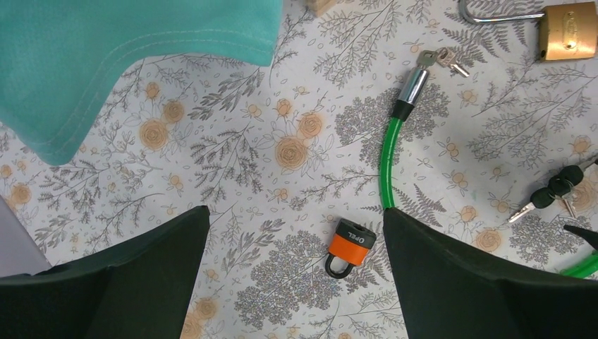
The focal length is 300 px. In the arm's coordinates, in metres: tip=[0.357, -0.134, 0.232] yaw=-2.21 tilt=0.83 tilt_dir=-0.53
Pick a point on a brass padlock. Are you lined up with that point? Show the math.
Brass padlock: pixel (568, 20)
Going straight down, the gripper lands at: (318, 179)
Offset right in the picture: about 0.256 m
Offset up in the picture: about 0.169 m
Picture right, in the arm's axes = (cos(yaw), sin(yaw)) = (cos(-2.21), sin(-2.21)) = (-0.597, -0.803)
Picture up, in the arm's axes = (-sin(yaw), cos(yaw)) = (0.803, -0.597)
Move = offset right * picture right + offset up * picture up = 0.256 * (-0.597, -0.803) + 0.169 * (0.803, -0.597) = (-0.017, -0.306) m
Target = tip + move = (0.357, -0.134) + (-0.017, -0.306) = (0.340, -0.440) m
Length of the move = sqrt((-0.017)^2 + (-0.306)^2) = 0.306 m
Lined up (within 0.02 m)? 0.306 >= 0.02, so no
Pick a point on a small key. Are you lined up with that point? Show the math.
Small key: pixel (447, 56)
Going straight down, the gripper lands at: (318, 179)
Offset right in the picture: about 0.144 m
Offset up in the picture: about 0.141 m
Picture right, in the arm's axes = (cos(yaw), sin(yaw)) = (cos(-2.21), sin(-2.21)) = (-0.597, -0.803)
Picture up, in the arm's axes = (-sin(yaw), cos(yaw)) = (0.803, -0.597)
Move = offset right * picture right + offset up * picture up = 0.144 * (-0.597, -0.803) + 0.141 * (0.803, -0.597) = (0.027, -0.200) m
Target = tip + move = (0.357, -0.134) + (0.027, -0.200) = (0.384, -0.334) m
Length of the move = sqrt(0.027^2 + (-0.200)^2) = 0.202 m
Lined up (within 0.02 m)? 0.202 >= 0.02, so no
